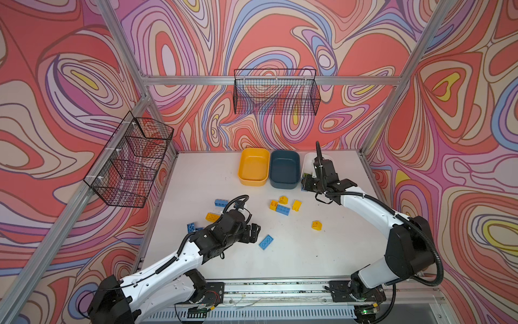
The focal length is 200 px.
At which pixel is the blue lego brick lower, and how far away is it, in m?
(268, 240), 0.878 m
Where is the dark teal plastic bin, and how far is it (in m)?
(285, 165), 1.149 m
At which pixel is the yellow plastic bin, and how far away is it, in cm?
(254, 164), 116.2 cm
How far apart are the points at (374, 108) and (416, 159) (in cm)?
36.9
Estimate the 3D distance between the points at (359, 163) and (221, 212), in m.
0.951
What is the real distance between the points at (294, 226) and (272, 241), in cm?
12.9
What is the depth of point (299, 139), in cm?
123.8
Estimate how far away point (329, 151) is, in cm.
127.4
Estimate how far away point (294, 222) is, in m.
0.943
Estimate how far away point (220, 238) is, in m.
0.595
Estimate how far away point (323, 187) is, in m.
0.658
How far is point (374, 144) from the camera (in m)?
1.189
